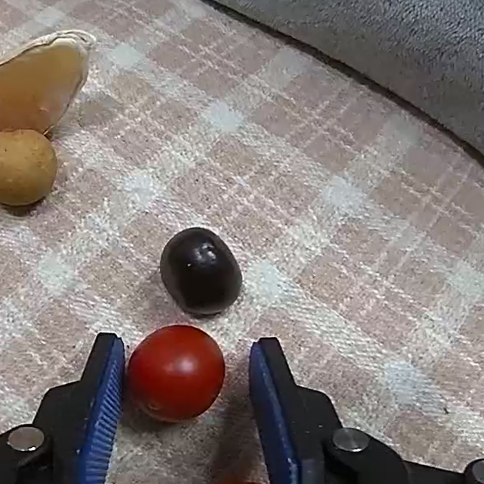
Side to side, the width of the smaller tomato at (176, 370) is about 24 millimetres.
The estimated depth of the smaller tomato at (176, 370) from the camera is 105 millimetres.
